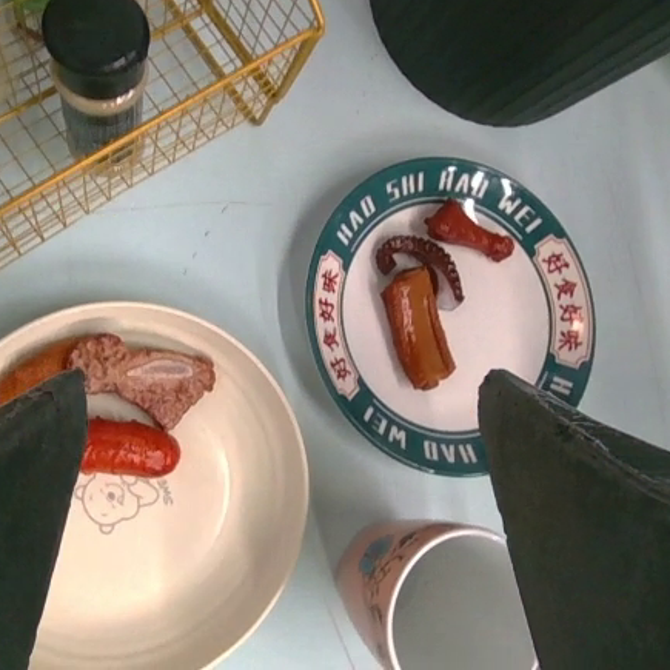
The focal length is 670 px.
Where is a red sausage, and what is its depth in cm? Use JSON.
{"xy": [133, 447], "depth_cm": 34.1}
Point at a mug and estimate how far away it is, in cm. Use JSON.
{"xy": [432, 609], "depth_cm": 36.3}
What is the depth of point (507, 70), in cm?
39.6
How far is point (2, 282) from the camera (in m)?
0.366
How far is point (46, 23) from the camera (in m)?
0.253
